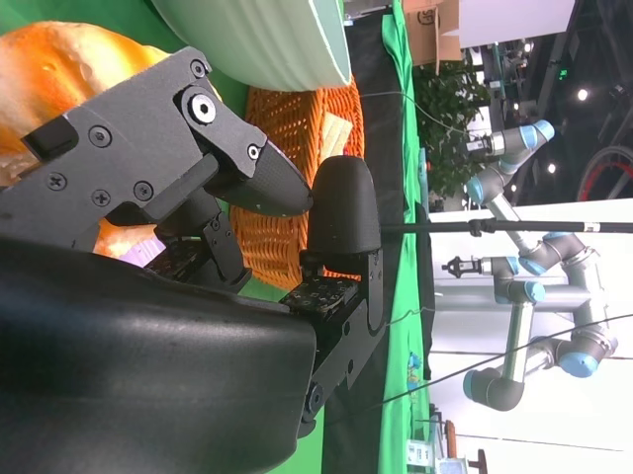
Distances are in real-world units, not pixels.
line length the spot at (437,112) to the spot at (610,216)	2.7 m
nearer the camera, the spot at (351,139) or the spot at (446,148)	the spot at (351,139)
which farther the spot at (556,281) vs the spot at (158,71)	the spot at (556,281)
less depth (the spot at (94,147) vs the spot at (610,216))	the spot at (94,147)
measured depth of the spot at (437,112)	4.1 m
measured distance the spot at (556,281) to the spot at (446,148)	2.8 m
